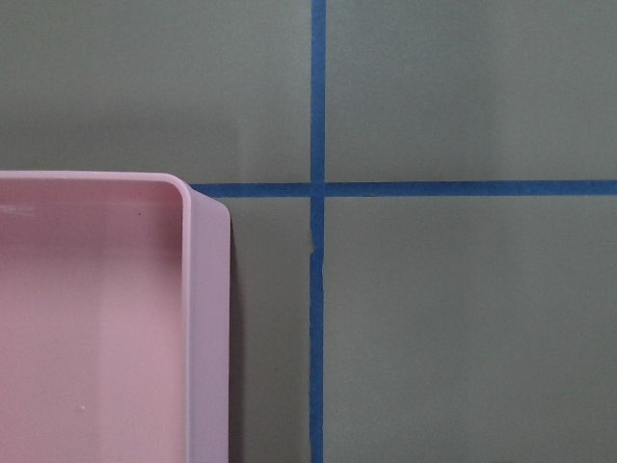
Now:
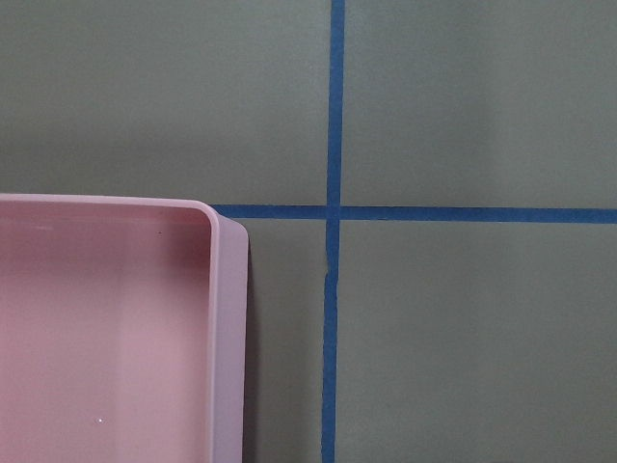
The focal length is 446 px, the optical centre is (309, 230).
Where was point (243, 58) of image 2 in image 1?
[221, 30]
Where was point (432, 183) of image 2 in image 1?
[419, 157]
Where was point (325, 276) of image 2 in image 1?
[310, 255]
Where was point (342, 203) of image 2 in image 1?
[327, 179]
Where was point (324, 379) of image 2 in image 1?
[311, 362]
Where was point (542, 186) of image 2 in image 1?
[534, 158]
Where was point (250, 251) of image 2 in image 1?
[232, 231]
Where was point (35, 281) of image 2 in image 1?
[12, 266]
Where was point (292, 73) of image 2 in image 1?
[273, 45]
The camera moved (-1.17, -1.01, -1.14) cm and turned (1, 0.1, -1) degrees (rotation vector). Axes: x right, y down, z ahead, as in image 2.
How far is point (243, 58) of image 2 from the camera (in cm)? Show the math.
Match in image 1: (221, 30)
Lens distortion: small
Without the rotation = (221, 30) rotated by (-1, -0.1, 1) degrees = (224, 38)
Parallax in y = 38 - 58 = -20 px
Pixels from centre = 38 - 230 = -192 px
Depth = (focal length · move down - pixels from centre · move ahead) / parallax = (446 · (-1.01) - (-192) · (-1.14)) / (-20) = (-450.46 - 218.88) / (-20) = -669.34 / (-20) = 33.5 cm
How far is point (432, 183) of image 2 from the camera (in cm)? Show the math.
Match in image 1: (419, 157)
Lens distortion: small
Without the rotation = (419, 157) rotated by (-1, -0.1, 1) degrees = (419, 167)
Parallax in y = 167 - 183 = -16 px
Pixels from centre = 167 - 230 = -63 px
Depth = (focal length · move down - pixels from centre · move ahead) / parallax = (446 · (-1.01) - (-63) · (-1.14)) / (-16) = (-450.46 - 71.82) / (-16) = -522.28 / (-16) = 32.6 cm
